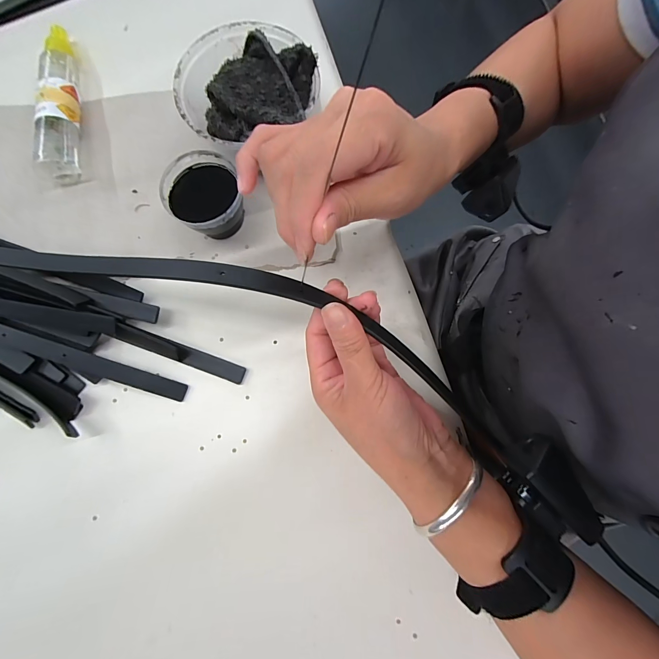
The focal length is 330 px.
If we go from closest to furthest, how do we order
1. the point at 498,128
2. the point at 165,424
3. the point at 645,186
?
1. the point at 645,186
2. the point at 498,128
3. the point at 165,424

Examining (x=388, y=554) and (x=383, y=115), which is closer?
(x=383, y=115)

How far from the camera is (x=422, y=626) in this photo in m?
0.249

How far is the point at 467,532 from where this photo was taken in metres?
0.185

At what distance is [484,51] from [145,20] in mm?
1837

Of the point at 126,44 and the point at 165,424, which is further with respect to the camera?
the point at 126,44

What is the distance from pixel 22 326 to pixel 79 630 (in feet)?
0.786

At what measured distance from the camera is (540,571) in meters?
0.183

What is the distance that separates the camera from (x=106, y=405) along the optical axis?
0.279m

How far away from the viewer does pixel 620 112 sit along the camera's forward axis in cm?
16.7

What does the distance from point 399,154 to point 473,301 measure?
209mm

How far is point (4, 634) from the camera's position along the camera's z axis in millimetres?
252

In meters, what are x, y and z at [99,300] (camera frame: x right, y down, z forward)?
(-0.194, -0.024, 0.278)

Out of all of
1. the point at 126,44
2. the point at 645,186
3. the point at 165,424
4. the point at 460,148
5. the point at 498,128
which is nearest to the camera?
the point at 645,186

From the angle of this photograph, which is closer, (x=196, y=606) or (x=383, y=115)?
(x=383, y=115)

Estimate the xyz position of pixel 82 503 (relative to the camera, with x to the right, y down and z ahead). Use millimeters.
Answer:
(-200, 141, 268)

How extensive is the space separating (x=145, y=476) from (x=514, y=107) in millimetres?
403

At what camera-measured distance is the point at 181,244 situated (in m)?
0.304

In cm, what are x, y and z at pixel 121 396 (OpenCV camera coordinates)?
(-17.6, 5.7, 27.9)

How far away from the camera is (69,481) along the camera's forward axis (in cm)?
27.1

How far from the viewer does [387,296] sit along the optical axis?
0.952ft

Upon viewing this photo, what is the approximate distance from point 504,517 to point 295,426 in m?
0.156

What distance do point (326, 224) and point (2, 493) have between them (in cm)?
34.3
